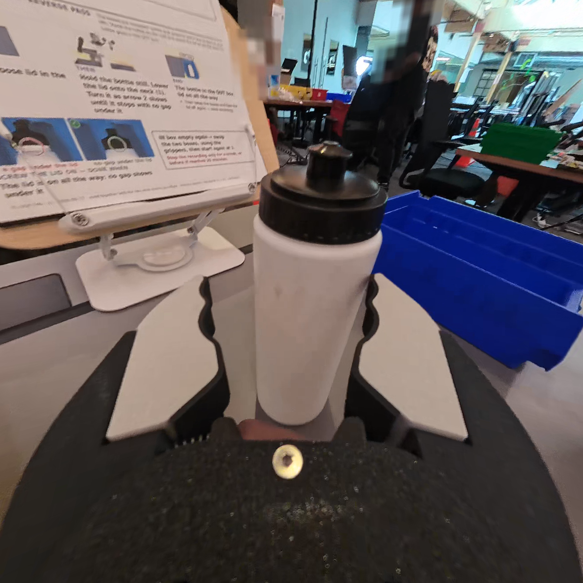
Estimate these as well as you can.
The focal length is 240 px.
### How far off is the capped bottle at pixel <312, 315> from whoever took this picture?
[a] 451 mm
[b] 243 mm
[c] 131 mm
[c] 131 mm

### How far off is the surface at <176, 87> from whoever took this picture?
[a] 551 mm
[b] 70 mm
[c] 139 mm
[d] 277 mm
[d] 277 mm

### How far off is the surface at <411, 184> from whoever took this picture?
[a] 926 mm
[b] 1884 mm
[b] 1884 mm

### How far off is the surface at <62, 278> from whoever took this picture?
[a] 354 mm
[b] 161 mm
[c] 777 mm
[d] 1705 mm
[a] 354 mm

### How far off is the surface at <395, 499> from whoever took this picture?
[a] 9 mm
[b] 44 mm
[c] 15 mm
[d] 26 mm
[b] 44 mm

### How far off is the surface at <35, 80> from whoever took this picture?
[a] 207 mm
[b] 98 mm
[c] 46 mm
[a] 207 mm

